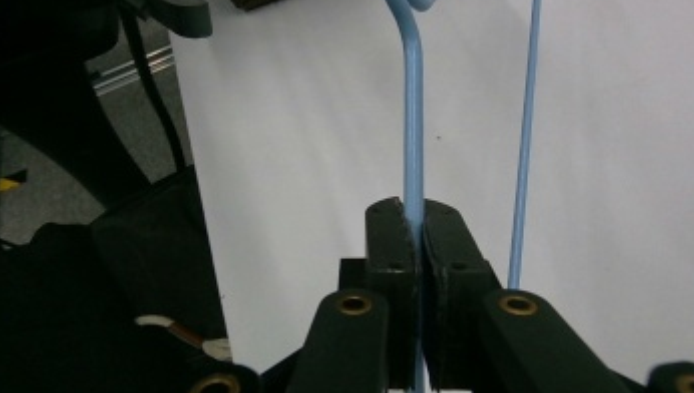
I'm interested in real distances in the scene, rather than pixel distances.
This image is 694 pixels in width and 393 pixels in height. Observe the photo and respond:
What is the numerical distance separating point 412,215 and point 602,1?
27.9cm

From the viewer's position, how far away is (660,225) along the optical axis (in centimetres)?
21.3

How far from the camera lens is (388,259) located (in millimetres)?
82

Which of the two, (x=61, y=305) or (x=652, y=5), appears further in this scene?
(x=61, y=305)

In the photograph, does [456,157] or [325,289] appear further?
[456,157]

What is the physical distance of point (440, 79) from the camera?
28.8 centimetres

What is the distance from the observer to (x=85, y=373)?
11.18 inches

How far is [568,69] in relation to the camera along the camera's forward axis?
0.884 feet

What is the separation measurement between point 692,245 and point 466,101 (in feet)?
0.478

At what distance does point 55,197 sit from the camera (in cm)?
122.7

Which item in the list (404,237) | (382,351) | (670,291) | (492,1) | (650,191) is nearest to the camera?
(382,351)

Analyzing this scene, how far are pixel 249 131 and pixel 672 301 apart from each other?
0.261 metres

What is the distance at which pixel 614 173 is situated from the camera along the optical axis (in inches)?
9.09

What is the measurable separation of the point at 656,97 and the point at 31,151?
1564 millimetres

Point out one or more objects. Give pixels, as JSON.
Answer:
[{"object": "blue wire", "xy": [412, 119]}]

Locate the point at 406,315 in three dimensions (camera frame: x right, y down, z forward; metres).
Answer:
(0.011, 0.022, 0.078)

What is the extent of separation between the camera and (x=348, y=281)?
0.293 ft

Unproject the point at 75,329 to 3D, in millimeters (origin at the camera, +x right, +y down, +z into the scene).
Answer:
(-186, 92, 306)
